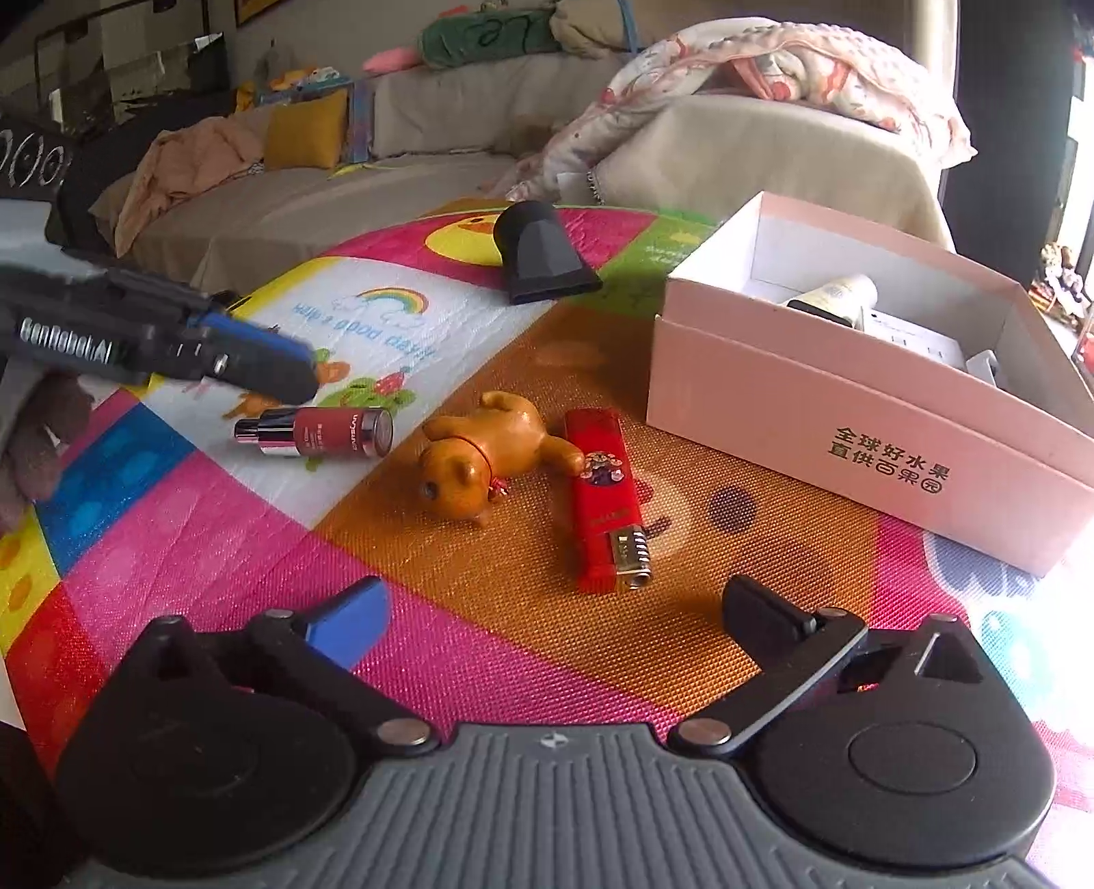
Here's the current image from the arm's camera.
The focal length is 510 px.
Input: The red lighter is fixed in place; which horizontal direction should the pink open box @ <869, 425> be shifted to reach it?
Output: left
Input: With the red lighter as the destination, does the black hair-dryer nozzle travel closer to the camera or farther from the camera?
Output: closer
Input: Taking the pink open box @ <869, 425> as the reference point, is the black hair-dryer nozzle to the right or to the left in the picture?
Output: left
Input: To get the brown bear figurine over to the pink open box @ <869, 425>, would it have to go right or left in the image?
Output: right
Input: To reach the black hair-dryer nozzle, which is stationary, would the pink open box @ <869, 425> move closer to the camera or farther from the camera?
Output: farther
